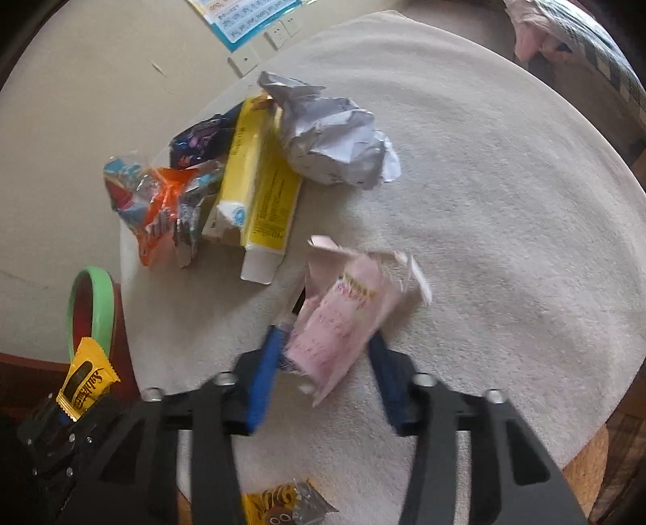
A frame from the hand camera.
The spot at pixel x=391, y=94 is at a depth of 17.0 cm.
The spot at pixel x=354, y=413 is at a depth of 12.6 cm.
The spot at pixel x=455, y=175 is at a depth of 13.8 cm.
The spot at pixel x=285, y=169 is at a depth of 15.5 cm.
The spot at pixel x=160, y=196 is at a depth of 13.4 cm.
